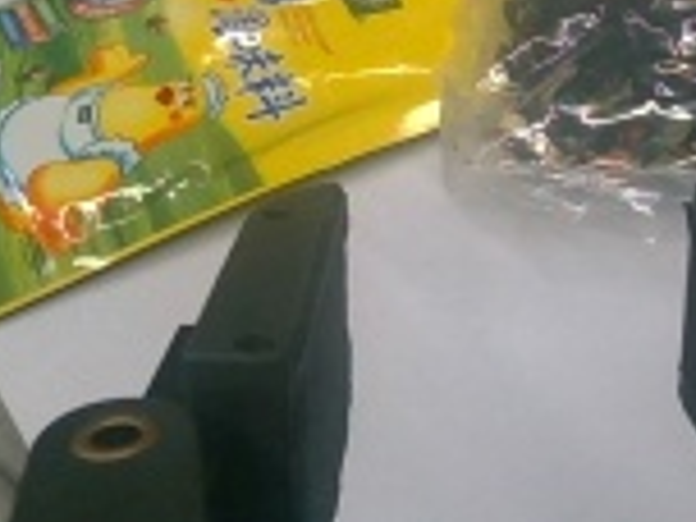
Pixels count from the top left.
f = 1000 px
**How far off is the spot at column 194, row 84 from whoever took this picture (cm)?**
32.1 centimeters or so.

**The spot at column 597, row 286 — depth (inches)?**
10.4 inches from the camera.

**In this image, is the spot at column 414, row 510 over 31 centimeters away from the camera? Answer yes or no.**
no

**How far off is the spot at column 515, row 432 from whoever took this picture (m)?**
Its depth is about 0.245 meters.

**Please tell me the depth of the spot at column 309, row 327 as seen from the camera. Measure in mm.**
81 millimeters, roughly.

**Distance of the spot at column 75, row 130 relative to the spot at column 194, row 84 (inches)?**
~1.6 inches

